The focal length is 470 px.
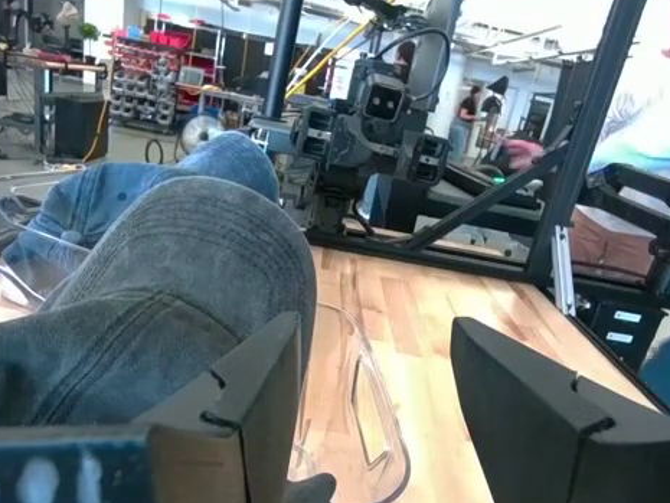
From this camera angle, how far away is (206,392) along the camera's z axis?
67 mm

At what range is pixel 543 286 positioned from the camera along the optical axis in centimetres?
73.0

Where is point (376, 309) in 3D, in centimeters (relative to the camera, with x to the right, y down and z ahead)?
(4.9, 6.8, 55.2)

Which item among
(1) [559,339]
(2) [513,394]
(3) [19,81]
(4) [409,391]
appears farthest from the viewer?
(3) [19,81]

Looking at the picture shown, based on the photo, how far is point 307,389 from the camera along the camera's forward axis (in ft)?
1.28

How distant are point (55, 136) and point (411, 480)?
4.19m

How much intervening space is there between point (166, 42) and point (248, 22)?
78.2 centimetres

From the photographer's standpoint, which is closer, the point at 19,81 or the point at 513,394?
the point at 513,394

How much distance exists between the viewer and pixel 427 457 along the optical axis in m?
0.34

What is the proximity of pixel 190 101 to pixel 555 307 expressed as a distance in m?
4.41

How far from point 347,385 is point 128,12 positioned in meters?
4.89

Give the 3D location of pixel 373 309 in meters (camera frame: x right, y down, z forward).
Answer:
(0.046, 0.068, 0.551)

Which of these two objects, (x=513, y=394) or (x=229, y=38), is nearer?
(x=513, y=394)

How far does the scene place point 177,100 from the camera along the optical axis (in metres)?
4.43

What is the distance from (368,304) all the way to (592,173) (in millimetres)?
475

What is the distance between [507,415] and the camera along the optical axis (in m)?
0.08

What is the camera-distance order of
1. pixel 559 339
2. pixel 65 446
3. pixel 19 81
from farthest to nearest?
pixel 19 81
pixel 559 339
pixel 65 446

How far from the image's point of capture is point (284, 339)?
0.09 m

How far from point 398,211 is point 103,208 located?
0.51 meters

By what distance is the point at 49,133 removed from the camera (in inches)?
144.88

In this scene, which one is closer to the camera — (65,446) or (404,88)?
(65,446)

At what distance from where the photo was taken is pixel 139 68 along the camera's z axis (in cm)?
432.4

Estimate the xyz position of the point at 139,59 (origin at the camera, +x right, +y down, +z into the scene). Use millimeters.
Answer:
(-1810, -1769, 4312)
